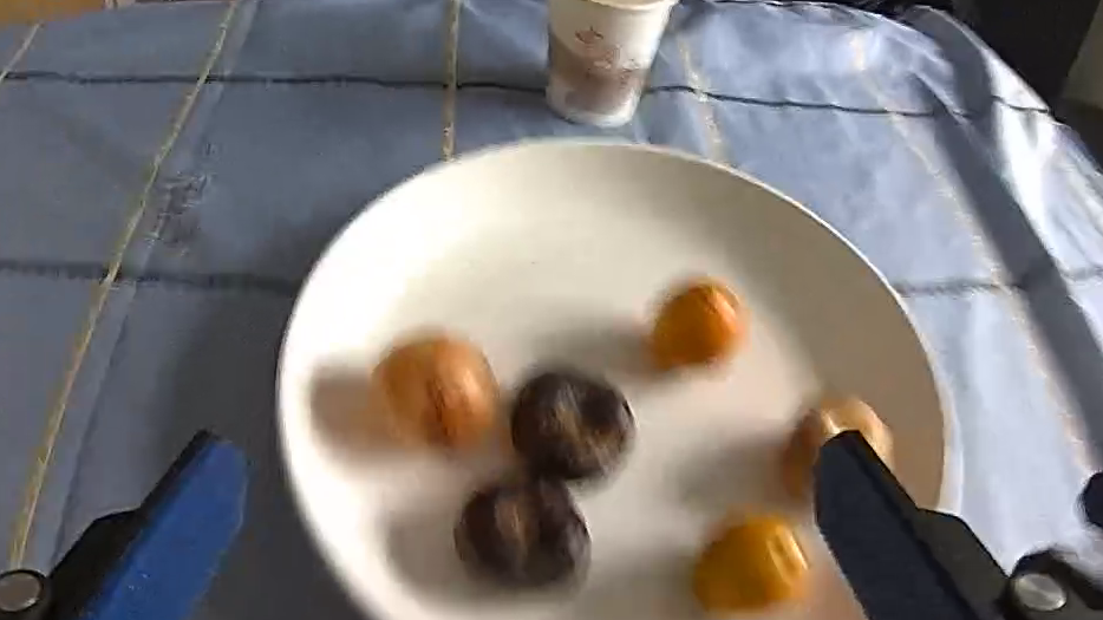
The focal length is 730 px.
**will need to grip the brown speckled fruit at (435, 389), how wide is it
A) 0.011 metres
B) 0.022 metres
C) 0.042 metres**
C

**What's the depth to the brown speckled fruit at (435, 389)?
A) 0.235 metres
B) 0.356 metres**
A

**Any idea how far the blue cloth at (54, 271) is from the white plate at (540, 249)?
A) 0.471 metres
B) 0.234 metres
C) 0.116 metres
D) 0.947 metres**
B

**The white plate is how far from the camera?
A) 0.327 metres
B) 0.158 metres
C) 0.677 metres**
A

